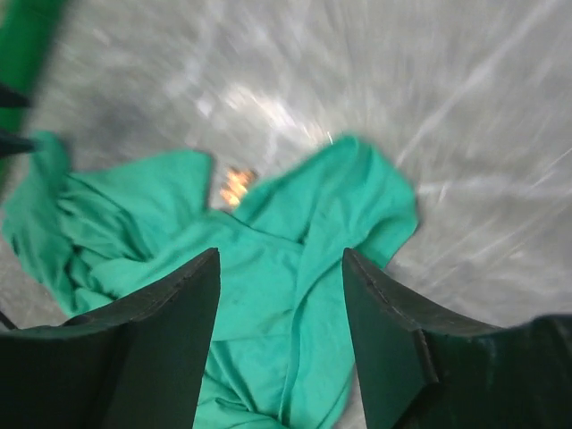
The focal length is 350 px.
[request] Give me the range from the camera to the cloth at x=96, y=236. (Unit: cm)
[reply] Close to 40.1 cm.
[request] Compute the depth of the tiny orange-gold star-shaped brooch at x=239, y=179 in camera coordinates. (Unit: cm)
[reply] Around 36.9 cm.
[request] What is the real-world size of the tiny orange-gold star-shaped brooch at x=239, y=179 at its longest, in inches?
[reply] Best guess, 1.6 in.
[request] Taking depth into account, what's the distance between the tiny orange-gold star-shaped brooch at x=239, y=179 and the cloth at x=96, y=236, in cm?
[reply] Straight line: 18.4 cm.
